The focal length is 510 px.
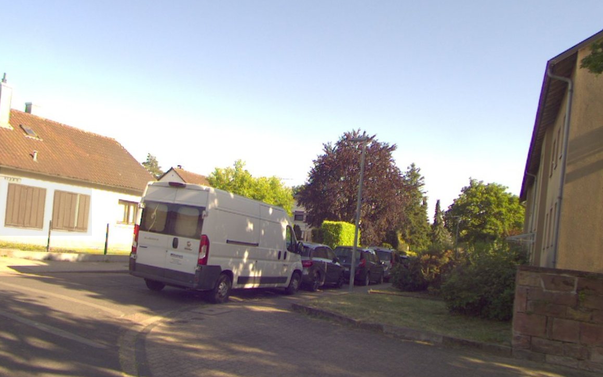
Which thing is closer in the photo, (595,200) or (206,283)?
(206,283)

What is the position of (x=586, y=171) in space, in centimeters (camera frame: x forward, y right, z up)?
(1524, 781, 40)

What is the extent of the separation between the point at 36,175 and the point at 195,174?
30504mm

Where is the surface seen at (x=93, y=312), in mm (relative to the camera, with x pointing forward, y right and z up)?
(8081, -3457, -1972)

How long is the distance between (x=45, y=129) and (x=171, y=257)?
17.6 metres

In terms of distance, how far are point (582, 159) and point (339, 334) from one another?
10283mm

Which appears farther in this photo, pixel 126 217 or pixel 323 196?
pixel 323 196

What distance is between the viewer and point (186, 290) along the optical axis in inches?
424

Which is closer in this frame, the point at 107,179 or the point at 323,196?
the point at 107,179

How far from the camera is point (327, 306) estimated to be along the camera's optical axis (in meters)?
10.6

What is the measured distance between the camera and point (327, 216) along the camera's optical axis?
166 feet

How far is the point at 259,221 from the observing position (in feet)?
41.1

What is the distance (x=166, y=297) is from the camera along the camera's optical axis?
10907 millimetres

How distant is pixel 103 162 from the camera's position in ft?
85.0

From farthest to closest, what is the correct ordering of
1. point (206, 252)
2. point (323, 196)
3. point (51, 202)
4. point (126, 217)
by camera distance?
point (323, 196) → point (126, 217) → point (51, 202) → point (206, 252)

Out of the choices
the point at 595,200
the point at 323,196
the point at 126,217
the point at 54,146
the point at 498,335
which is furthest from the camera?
the point at 323,196

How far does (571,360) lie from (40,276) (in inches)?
452

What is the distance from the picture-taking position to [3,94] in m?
21.8

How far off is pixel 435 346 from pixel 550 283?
193 cm

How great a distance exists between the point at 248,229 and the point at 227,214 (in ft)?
3.36

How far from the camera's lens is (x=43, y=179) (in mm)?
20814

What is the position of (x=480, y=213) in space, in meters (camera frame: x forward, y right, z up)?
(57.43, 19.03, -2.76)

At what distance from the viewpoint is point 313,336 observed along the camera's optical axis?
8.08 metres
